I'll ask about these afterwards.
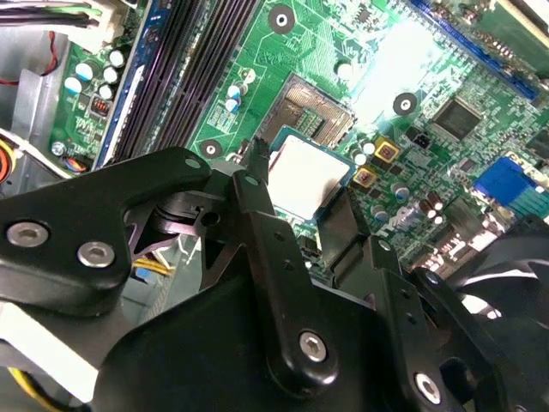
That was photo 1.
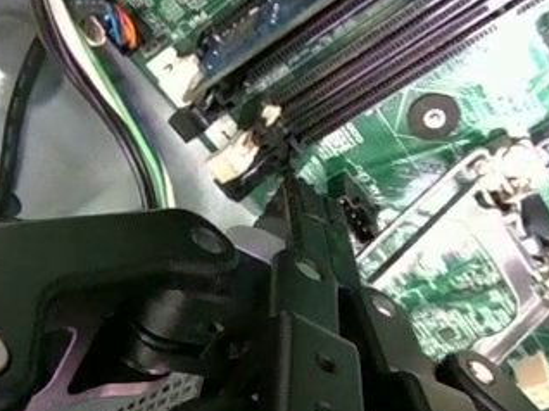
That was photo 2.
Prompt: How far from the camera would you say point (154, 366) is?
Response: 4.3 inches

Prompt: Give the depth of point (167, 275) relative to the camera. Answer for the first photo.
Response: 8.8 inches

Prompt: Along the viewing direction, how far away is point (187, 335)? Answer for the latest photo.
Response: 4.4 inches

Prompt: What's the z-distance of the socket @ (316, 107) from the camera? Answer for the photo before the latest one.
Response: 6.9 inches

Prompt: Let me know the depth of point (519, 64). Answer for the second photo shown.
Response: 6.2 inches

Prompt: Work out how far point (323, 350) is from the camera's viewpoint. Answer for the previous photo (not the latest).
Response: 2.5 inches

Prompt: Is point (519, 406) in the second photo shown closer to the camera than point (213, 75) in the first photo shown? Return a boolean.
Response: True

